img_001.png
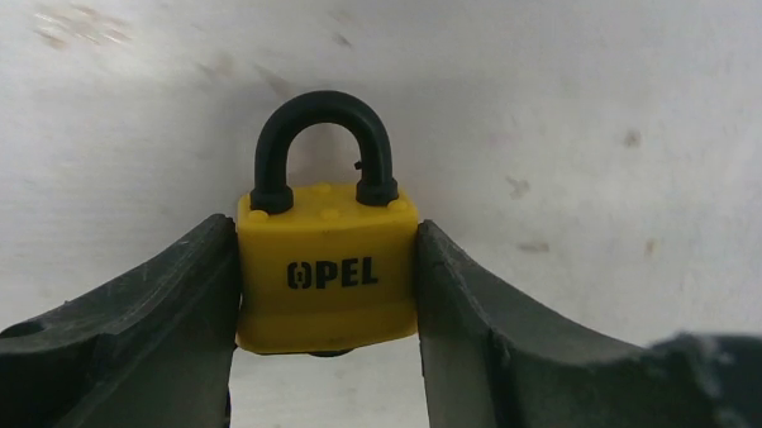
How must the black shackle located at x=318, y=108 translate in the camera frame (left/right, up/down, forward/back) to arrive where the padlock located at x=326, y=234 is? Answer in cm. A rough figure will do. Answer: 0 cm right, 3 cm down, 0 cm forward
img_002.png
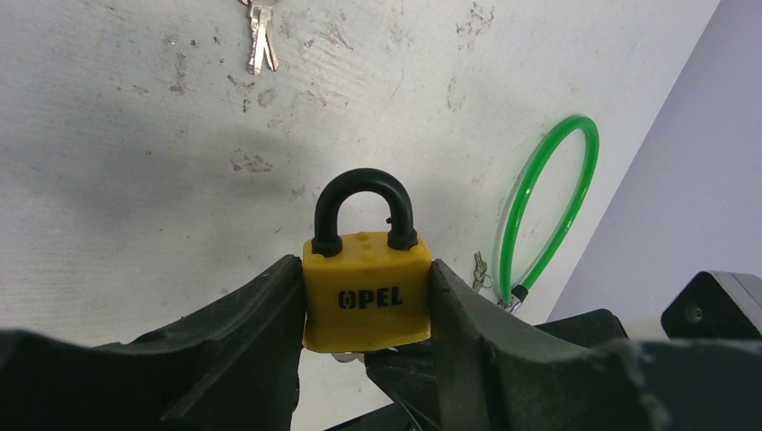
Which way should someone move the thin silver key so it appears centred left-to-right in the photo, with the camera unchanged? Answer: right
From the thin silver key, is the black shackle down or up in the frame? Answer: down
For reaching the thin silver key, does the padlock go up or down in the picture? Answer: up
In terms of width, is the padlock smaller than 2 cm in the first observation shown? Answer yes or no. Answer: no
